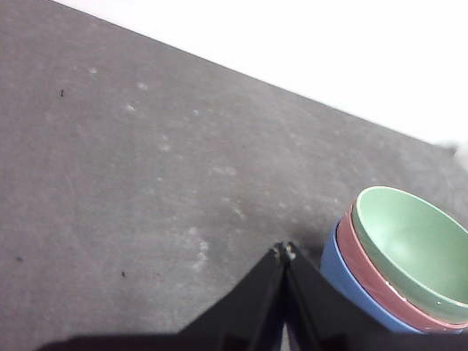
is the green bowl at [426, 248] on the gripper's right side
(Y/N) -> Y
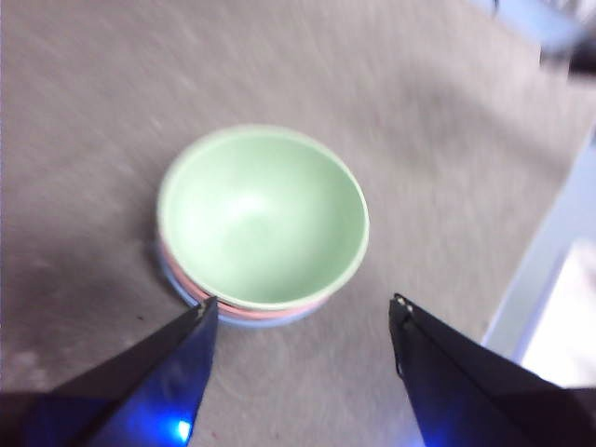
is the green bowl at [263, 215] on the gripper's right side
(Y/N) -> N
